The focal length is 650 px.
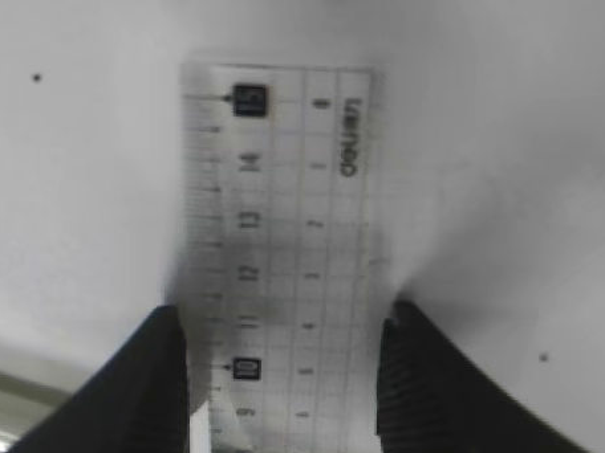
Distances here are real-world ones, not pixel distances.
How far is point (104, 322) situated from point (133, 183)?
0.032 m

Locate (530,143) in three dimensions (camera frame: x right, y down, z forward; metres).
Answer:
(0.034, -0.012, 0.097)

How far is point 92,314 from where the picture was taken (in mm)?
119

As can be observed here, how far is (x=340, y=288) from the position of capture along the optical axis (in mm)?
114

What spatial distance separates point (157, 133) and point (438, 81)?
1.65 inches

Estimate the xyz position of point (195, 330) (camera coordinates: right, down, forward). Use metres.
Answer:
(-0.020, 0.019, 0.120)

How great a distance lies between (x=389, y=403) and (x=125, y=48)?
0.071m

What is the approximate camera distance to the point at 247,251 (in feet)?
0.358

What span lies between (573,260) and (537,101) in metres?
0.031

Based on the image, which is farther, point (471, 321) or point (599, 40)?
point (471, 321)

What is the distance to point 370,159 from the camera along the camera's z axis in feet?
0.324

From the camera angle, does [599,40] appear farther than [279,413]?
No

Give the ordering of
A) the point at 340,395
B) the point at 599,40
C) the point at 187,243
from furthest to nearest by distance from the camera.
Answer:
the point at 340,395 → the point at 187,243 → the point at 599,40

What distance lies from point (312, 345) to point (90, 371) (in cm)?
4.4

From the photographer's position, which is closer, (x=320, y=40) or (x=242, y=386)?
(x=320, y=40)

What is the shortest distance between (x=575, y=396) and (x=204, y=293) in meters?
0.073

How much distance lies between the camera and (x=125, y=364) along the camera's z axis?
9.5 cm

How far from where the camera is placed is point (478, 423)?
81mm

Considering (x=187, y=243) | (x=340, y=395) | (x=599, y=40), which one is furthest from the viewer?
(x=340, y=395)

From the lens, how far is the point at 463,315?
11.7cm

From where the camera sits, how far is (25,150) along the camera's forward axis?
99 millimetres

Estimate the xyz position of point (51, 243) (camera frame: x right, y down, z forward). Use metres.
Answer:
(-0.042, 0.003, 0.110)

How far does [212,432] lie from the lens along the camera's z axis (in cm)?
13.5
